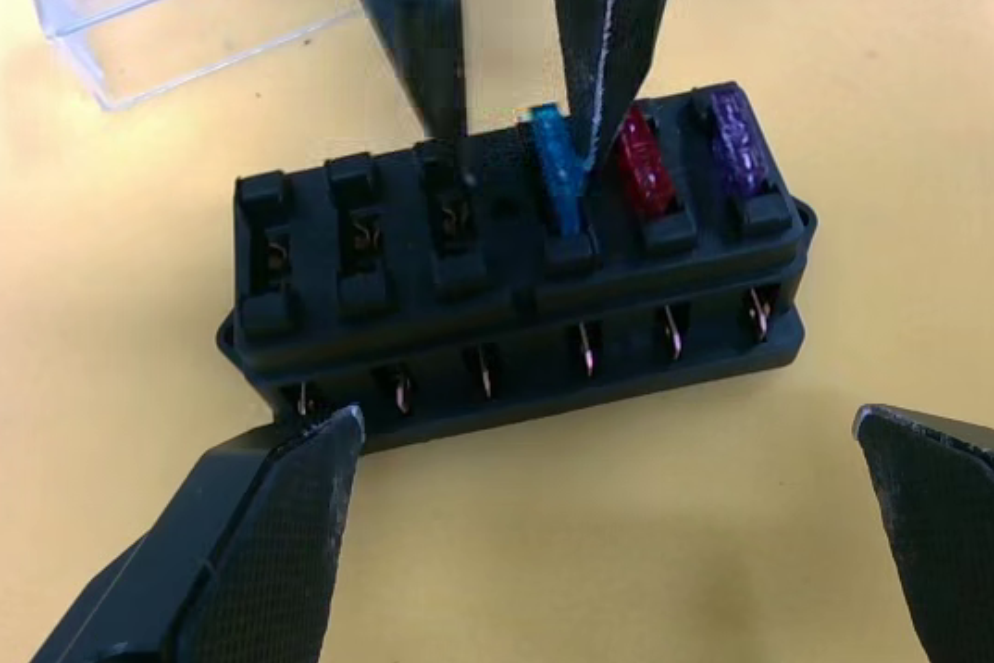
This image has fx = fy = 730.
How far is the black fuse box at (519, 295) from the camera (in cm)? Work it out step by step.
Physical size ≈ 4.8 cm
Edge pixels: (486, 133), (544, 413)
Size in the image = √((544 − 486)² + (413 − 133)²) = 286 px
Depth = focal length × physical size ÷ size in the image = 730 × 4.8 ÷ 286 = 12.3 cm
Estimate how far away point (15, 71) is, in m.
0.187
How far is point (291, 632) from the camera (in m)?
0.075
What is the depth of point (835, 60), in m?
0.168
